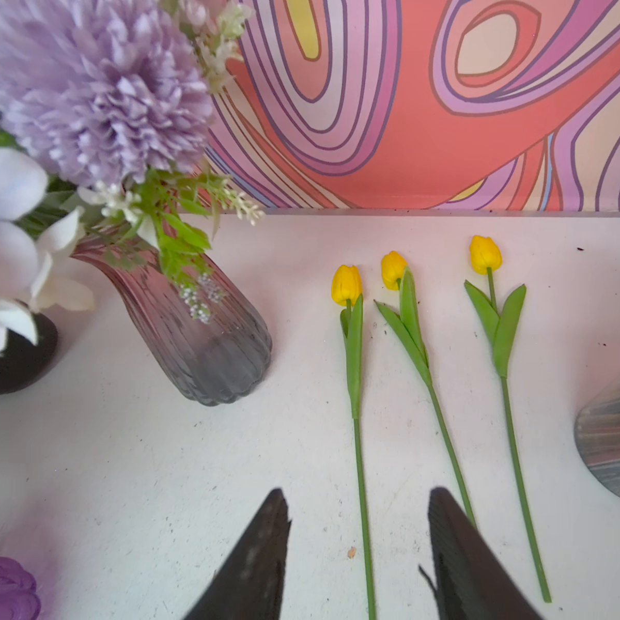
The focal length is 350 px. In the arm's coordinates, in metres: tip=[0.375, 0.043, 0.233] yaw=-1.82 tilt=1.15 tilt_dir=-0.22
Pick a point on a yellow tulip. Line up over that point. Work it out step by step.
Yellow tulip: at (347, 282)
Spot straight below the gripper: (373, 574)
Offset right in the picture ≈ -0.026 m
Offset up in the picture ≈ 0.255 m
Picture right, in the arm's axes = (cos(yaw), sin(yaw)) = (cos(-1.82), sin(-1.82)) = (-0.247, -0.969)
Picture up, in the arm's axes = (-sin(yaw), cos(yaw)) = (0.969, -0.247)
Move = offset right × picture right + offset up × picture up = -0.026 × (-0.247, -0.969) + 0.255 × (0.969, -0.247) = (0.254, -0.038) m
Goal = tip + move = (0.375, 0.043) + (0.254, -0.038) = (0.629, 0.005) m
Distance to move = √(0.254² + (-0.038)²) = 0.257 m
Lined up to begin with (within 0.02 m)? 0.257 ≥ 0.02, so no
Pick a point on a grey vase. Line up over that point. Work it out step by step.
Grey vase: at (213, 356)
Spot straight below the gripper: (373, 574)
Offset right in the picture ≈ -0.138 m
Offset up in the picture ≈ 0.141 m
Picture right, in the arm's axes = (cos(yaw), sin(yaw)) = (cos(-1.82), sin(-1.82)) = (-0.247, -0.969)
Picture up, in the arm's axes = (-sin(yaw), cos(yaw)) = (0.969, -0.247)
Move = offset right × picture right + offset up × picture up = -0.138 × (-0.247, -0.969) + 0.141 × (0.969, -0.247) = (0.171, 0.099) m
Goal = tip + move = (0.375, 0.043) + (0.171, 0.099) = (0.546, 0.142) m
Distance to move = √(0.171² + 0.099²) = 0.198 m
Lined up to begin with (within 0.02 m)? 0.198 ≥ 0.02, so no
